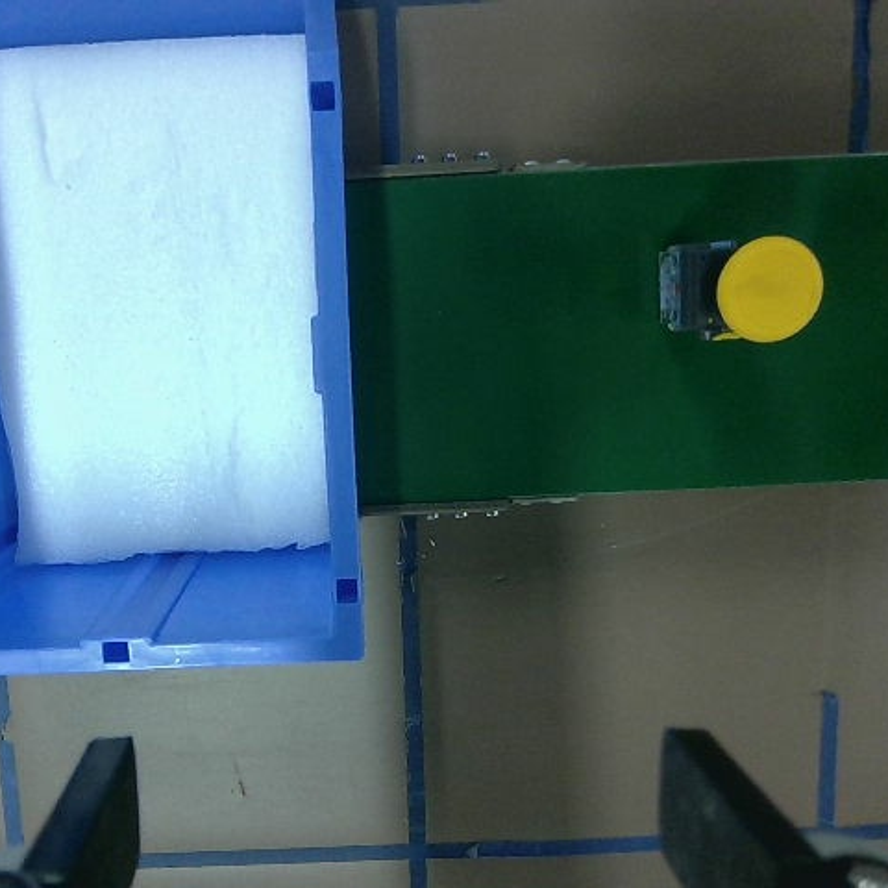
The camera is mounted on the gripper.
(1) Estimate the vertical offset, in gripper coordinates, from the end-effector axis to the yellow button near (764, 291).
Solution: up: 98mm
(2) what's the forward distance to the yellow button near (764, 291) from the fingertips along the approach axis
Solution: 181mm
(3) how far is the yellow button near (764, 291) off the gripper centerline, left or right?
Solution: right: 155mm
